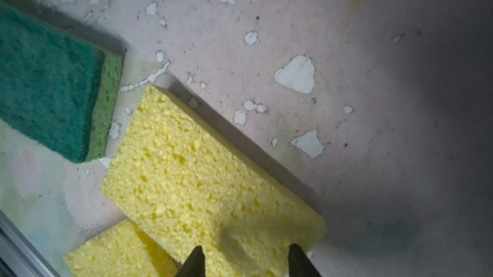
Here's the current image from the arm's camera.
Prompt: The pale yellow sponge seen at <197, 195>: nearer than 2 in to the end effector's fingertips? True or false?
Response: true

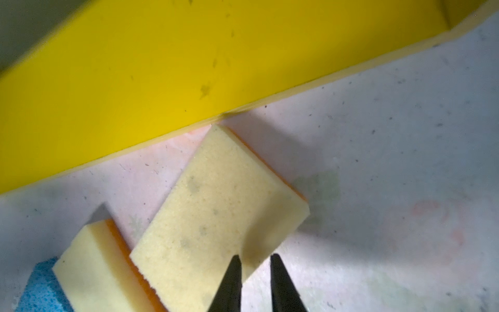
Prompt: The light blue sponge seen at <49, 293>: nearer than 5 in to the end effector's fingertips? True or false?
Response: false

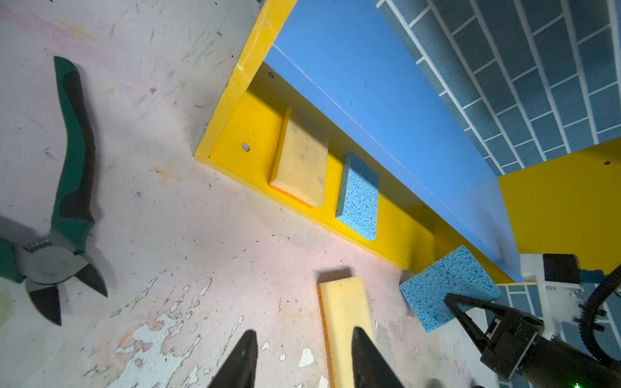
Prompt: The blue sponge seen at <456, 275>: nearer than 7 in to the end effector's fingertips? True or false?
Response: false

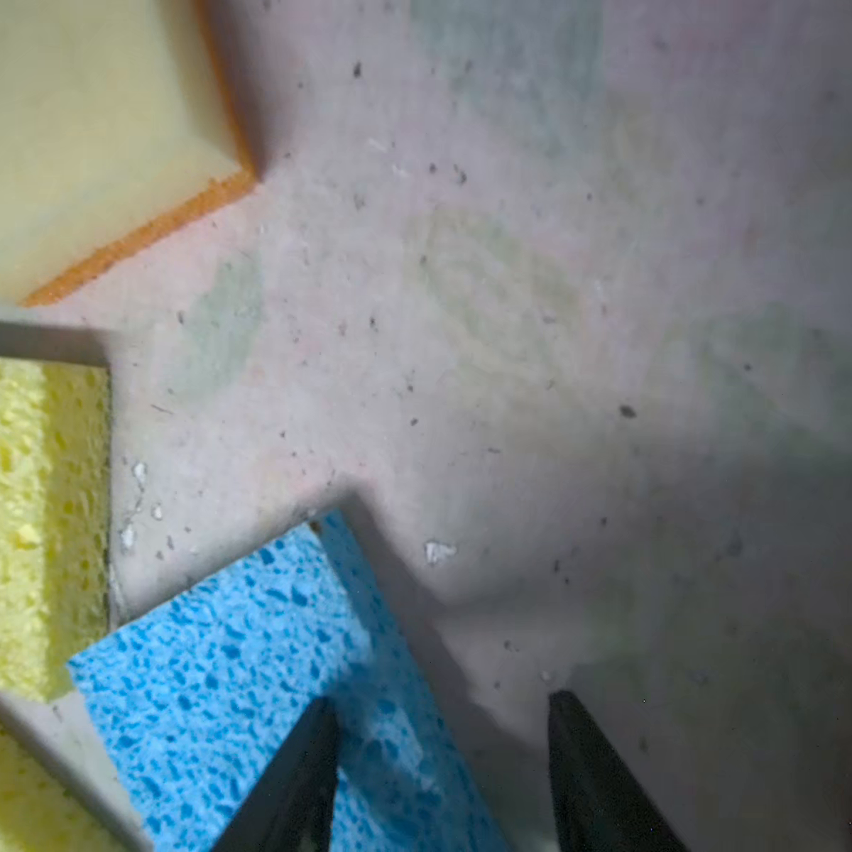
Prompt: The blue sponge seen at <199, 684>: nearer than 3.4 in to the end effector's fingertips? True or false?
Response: true

